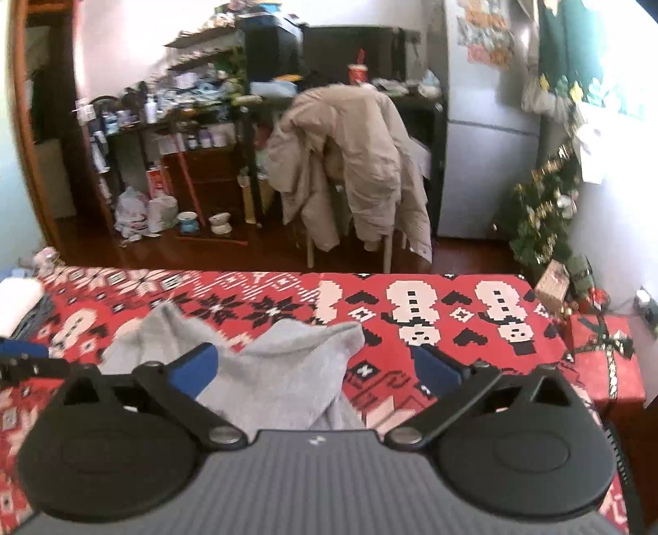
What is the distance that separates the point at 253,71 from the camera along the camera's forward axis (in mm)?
1317

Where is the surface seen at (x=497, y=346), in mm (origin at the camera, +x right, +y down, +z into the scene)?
(194, 90, 306)

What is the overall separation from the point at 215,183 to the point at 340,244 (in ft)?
2.79

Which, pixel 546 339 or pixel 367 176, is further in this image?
pixel 367 176

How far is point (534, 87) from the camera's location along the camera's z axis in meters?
0.89

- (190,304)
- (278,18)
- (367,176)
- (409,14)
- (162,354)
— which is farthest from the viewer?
(409,14)

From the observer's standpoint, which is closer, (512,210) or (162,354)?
(162,354)

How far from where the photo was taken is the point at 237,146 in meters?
1.61

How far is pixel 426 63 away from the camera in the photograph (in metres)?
1.51

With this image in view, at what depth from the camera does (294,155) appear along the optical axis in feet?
3.31

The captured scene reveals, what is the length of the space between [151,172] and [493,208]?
2123mm

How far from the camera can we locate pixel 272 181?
42.43 inches

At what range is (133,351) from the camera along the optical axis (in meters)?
0.30

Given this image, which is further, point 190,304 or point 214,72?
point 214,72

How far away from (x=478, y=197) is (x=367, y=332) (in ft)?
4.36

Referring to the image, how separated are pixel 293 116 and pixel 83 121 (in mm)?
1621

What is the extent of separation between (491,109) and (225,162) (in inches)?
56.49

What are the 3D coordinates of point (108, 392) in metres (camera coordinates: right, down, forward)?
(-0.057, 0.033, 0.060)

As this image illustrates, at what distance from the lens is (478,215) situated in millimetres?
1435

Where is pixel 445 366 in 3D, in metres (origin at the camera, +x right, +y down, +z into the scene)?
(0.041, 0.034, 0.098)

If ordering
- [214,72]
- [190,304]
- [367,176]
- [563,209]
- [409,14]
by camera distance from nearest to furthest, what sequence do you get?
[190,304]
[367,176]
[563,209]
[409,14]
[214,72]

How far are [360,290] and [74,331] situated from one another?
1.429 ft

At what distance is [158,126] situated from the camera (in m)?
1.57
